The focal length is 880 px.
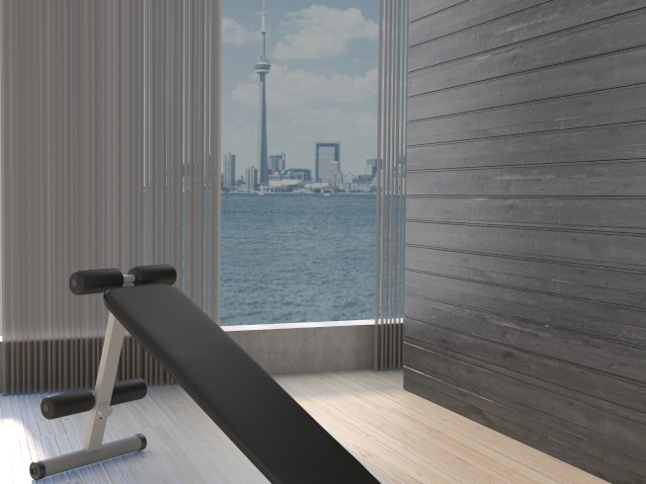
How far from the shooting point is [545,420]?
3500 mm

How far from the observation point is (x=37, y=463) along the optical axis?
3.03 meters

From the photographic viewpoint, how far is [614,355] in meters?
3.12

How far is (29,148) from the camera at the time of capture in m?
4.27

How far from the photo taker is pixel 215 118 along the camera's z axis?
4.62 m

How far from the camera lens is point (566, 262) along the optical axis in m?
3.36

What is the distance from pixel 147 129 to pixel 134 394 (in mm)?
1669

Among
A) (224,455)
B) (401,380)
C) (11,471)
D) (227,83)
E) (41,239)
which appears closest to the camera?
(11,471)

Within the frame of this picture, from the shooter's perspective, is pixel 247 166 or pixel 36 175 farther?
pixel 247 166

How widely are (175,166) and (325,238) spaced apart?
97.0ft

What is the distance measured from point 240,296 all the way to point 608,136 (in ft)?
105

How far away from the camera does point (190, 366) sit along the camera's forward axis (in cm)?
273

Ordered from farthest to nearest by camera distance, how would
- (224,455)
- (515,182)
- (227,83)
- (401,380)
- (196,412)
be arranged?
(227,83)
(401,380)
(196,412)
(515,182)
(224,455)

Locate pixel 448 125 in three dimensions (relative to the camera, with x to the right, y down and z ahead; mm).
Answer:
(592, -547, 4150)

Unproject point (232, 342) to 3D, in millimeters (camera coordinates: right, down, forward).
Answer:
(-308, 341, 2973)

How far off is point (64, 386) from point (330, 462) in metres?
2.22

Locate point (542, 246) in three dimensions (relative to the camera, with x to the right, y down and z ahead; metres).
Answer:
(0.87, 0.02, 3.50)

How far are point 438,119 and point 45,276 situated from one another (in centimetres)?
210

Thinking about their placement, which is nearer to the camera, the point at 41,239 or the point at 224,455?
the point at 224,455

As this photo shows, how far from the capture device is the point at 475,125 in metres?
3.94

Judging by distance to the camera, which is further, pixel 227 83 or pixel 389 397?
pixel 227 83

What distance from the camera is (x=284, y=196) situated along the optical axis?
34.3 meters

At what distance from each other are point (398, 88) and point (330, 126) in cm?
2907
